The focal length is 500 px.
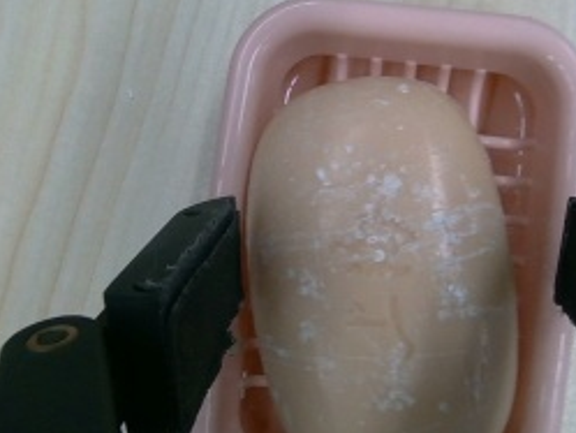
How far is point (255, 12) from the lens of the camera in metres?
0.151

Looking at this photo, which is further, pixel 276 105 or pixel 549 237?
pixel 276 105

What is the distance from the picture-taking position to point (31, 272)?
165mm

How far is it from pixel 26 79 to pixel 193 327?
0.415ft

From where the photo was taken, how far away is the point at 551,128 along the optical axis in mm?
106

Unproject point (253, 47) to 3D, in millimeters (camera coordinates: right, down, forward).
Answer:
(-8, -40, 119)

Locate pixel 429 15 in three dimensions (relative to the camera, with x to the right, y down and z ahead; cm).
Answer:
(3.2, -4.6, 10.9)

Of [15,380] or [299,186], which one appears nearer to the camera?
[15,380]

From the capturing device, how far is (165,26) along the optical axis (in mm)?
157

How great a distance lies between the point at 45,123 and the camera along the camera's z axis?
6.48 inches

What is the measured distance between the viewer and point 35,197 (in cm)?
16.5

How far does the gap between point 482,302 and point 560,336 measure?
36 millimetres

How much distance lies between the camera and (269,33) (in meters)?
0.118

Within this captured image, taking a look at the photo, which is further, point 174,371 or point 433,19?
point 433,19

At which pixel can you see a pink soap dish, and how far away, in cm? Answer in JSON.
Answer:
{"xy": [563, 96], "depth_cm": 10.4}

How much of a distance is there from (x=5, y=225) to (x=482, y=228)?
0.146 metres

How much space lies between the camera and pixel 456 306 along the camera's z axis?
0.265 ft
